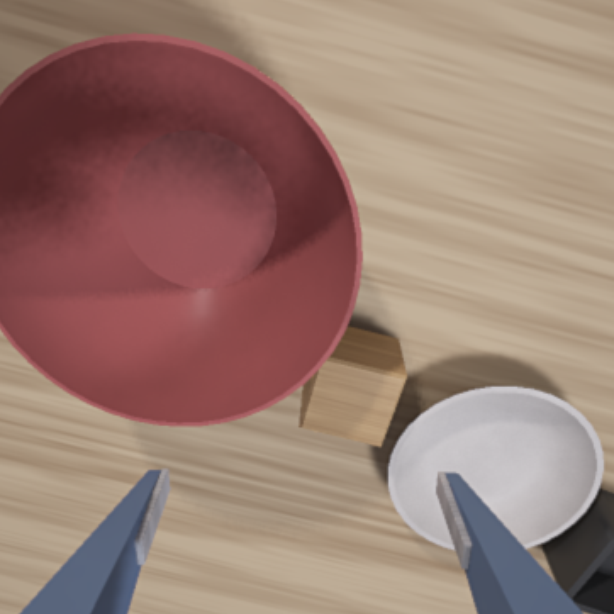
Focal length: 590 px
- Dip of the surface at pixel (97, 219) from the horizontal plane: 46°
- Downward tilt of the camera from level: 67°
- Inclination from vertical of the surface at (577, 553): 0°
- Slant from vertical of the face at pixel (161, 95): 39°
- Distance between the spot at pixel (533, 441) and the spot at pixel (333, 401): 11.4 cm
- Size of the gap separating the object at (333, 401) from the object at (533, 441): 1.3 cm
